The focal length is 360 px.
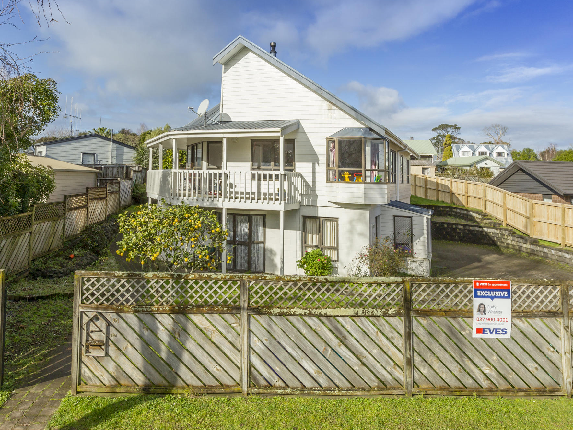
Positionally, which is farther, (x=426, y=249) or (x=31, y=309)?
(x=426, y=249)

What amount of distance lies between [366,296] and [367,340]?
2.01 ft

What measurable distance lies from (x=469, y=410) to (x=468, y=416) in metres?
0.14

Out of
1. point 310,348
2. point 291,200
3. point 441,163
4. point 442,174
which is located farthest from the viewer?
point 441,163

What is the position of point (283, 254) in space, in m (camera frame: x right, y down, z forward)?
(-0.12, 1.41, 12.95)

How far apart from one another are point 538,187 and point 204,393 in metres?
24.6

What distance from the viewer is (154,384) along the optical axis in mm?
5008

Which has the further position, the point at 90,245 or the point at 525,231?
the point at 525,231

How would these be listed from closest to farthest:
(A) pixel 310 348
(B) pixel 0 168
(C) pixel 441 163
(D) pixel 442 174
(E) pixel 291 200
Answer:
1. (A) pixel 310 348
2. (B) pixel 0 168
3. (E) pixel 291 200
4. (D) pixel 442 174
5. (C) pixel 441 163

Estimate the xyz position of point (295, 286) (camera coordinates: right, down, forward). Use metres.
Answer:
(0.12, 1.02, 5.15)

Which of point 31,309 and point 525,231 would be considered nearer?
point 31,309

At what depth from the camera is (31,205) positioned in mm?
11856

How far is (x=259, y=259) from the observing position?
1392 cm

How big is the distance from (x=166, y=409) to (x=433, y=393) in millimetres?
3698

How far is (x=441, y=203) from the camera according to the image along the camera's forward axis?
29.5 m

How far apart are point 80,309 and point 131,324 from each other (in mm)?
739

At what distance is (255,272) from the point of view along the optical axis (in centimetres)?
1389

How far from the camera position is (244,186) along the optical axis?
503 inches

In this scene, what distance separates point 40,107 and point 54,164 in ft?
31.0

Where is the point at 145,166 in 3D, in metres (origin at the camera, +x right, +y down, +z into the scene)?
(-14.02, -4.84, 34.97)

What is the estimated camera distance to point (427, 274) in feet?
46.8

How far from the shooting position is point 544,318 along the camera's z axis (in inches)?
212

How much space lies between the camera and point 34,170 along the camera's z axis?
46.5ft
